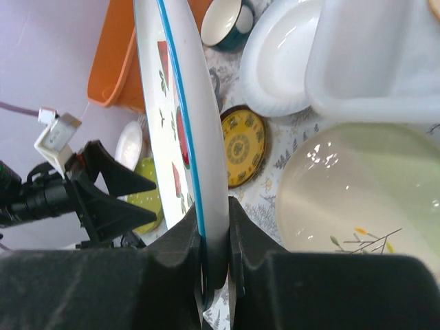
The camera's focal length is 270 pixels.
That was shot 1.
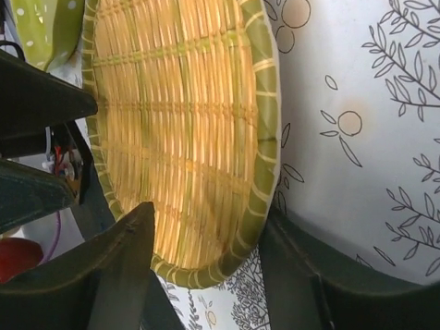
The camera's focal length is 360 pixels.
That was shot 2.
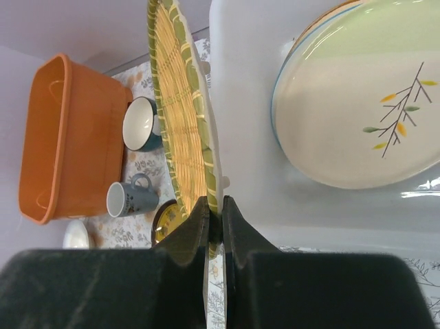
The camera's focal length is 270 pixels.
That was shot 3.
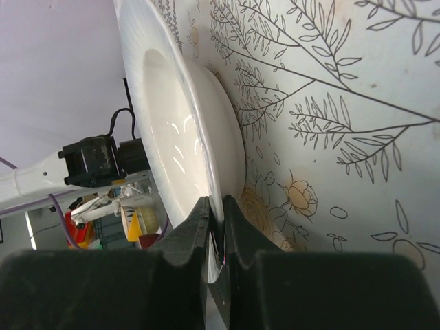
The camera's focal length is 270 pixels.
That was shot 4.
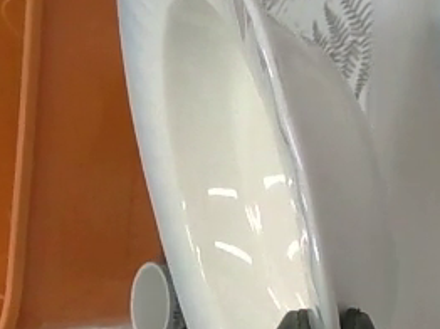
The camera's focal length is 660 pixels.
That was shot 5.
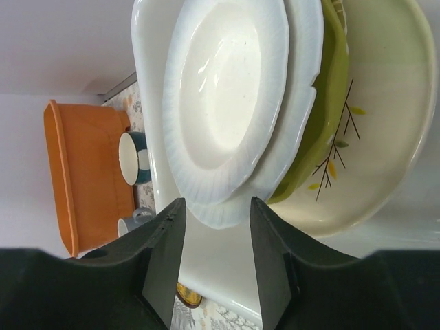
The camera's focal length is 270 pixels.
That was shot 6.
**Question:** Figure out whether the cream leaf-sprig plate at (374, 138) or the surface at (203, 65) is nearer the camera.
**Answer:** cream leaf-sprig plate at (374, 138)

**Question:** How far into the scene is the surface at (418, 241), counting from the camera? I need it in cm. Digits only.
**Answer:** 21.5

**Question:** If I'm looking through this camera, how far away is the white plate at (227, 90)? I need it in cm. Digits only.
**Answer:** 22.8

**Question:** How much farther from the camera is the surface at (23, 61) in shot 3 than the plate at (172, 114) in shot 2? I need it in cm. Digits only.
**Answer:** 55.9

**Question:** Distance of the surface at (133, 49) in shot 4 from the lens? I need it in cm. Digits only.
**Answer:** 19.7

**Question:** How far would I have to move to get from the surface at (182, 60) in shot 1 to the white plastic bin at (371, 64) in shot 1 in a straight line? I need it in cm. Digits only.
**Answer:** 27.1

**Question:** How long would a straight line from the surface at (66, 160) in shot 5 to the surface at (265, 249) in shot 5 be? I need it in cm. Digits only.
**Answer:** 41.1

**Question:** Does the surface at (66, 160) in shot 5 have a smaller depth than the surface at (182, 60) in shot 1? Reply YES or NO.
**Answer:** NO

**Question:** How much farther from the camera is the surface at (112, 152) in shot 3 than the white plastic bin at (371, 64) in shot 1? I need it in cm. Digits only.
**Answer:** 35.5

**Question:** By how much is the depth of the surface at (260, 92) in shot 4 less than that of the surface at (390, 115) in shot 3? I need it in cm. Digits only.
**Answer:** 12.9

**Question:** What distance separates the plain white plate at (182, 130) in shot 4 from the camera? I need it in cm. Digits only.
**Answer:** 23.3

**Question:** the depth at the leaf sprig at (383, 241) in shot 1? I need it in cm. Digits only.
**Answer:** 28.9

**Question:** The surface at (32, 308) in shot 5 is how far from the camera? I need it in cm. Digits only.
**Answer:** 60.2

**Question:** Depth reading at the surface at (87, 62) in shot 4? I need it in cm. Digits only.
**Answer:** 64.6

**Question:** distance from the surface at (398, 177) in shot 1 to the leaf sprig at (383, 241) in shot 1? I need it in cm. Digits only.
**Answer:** 7.1

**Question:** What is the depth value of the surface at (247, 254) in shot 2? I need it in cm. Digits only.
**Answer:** 13.0

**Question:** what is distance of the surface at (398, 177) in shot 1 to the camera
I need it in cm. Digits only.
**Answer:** 29.1

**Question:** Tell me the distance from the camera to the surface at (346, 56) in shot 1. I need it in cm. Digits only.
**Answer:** 25.5

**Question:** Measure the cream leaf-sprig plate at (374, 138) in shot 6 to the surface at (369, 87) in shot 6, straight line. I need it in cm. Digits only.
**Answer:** 3.4

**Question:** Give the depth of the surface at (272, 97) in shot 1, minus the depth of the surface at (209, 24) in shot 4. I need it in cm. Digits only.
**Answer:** 24.8

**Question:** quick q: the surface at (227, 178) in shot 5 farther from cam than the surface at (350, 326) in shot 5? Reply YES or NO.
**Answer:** YES

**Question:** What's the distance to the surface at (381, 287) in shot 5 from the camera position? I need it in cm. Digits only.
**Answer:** 15.4

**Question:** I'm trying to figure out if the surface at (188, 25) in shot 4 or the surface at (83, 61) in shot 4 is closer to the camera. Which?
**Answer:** surface at (188, 25) in shot 4

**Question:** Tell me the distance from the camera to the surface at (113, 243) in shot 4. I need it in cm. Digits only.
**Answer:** 278.2

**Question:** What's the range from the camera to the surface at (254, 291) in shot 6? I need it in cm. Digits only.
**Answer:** 21.4

